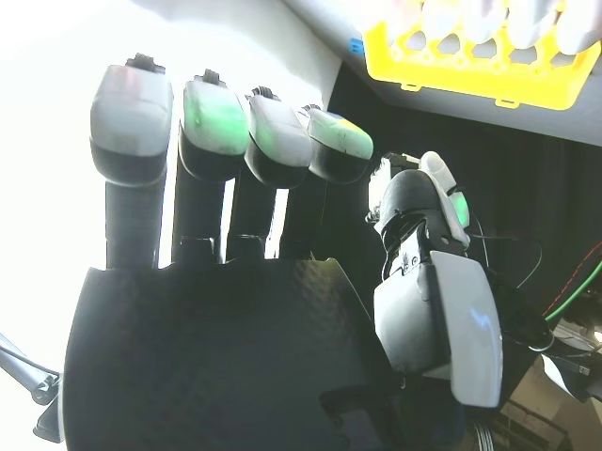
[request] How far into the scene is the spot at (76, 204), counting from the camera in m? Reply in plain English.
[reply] That's 0.35 metres.
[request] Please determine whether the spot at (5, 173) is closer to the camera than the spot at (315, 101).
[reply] Yes.
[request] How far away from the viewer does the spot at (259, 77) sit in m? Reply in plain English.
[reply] Maybe 0.48 metres.
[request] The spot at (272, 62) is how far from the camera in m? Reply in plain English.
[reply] It's 0.49 metres away.
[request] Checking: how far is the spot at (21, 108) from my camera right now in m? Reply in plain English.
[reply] Close to 0.29 metres.
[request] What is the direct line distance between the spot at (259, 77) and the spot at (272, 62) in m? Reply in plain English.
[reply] It's about 0.04 metres.
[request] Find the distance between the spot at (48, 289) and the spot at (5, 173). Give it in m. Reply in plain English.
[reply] approx 0.14 metres
